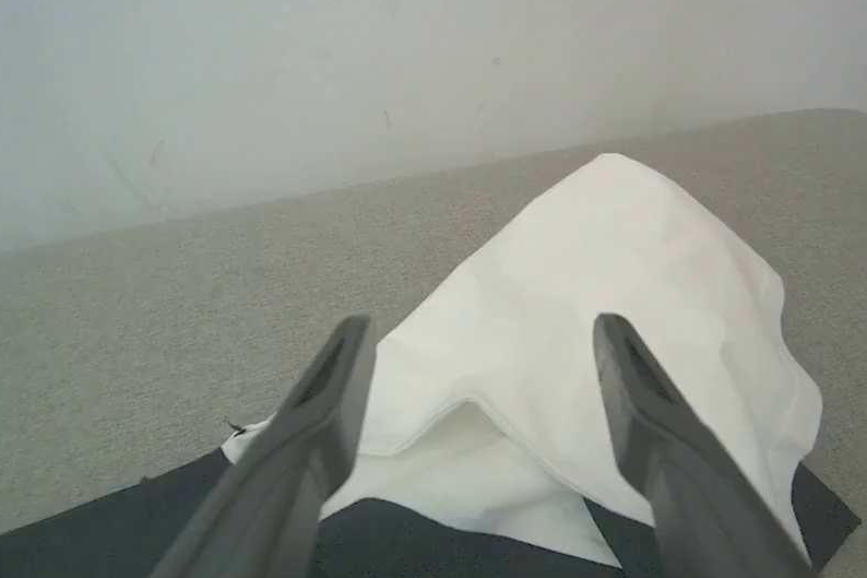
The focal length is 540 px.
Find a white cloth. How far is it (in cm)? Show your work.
Pixel: (487, 438)
Edge pixels: (560, 550), (627, 158)
Size in pixels = sqrt((627 - 560)^2 + (550 - 158)^2) = 398 px
True size: about 19.2 cm
Depth = focal length * true size / size in pixels = 540 * 19.2 / 398 = 26.1 cm
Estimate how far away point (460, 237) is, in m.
0.367
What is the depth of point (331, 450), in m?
0.078
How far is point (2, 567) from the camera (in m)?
0.200
